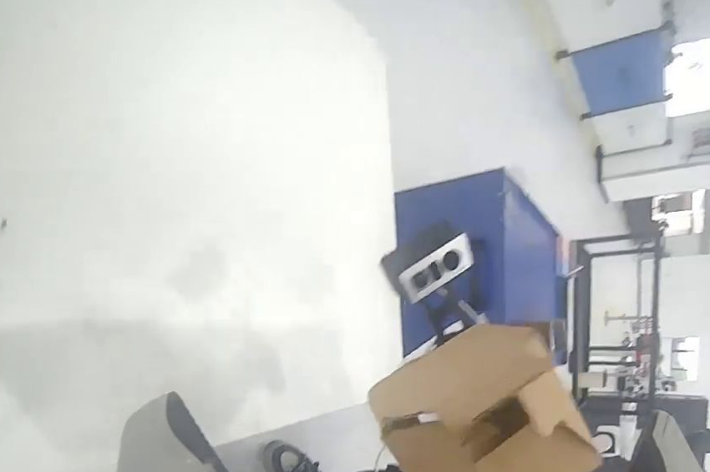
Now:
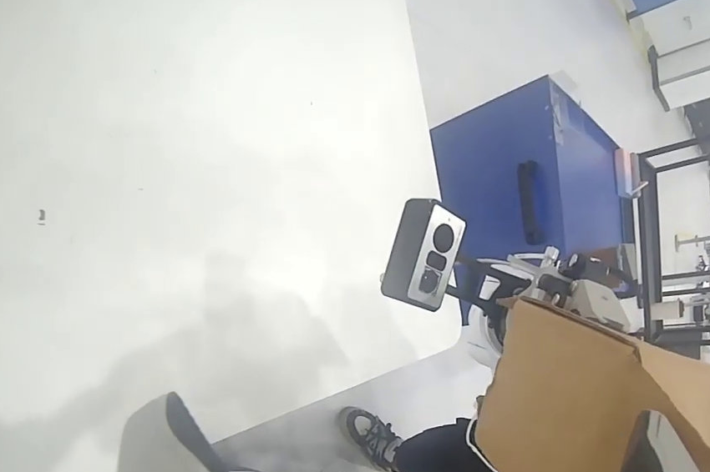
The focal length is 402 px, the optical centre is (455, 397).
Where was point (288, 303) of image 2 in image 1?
[236, 337]
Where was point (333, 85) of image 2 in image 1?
[310, 144]
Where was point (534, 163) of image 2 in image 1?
[483, 240]
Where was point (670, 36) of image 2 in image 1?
[615, 139]
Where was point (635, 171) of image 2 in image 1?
[572, 256]
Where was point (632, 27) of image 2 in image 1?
[584, 126]
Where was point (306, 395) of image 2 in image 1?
[240, 429]
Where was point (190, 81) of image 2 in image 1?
[174, 120]
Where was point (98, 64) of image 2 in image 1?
[87, 91]
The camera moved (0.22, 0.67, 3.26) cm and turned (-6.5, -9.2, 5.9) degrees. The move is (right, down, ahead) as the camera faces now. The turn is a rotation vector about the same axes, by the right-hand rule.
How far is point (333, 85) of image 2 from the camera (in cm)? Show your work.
Match in image 1: (310, 144)
Lens distortion: too large to triangulate
Estimated depth ≈ 48.5 cm
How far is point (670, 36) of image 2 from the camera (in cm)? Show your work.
Match in image 1: (615, 139)
Lens distortion: too large to triangulate
Estimated depth ≈ 435.1 cm
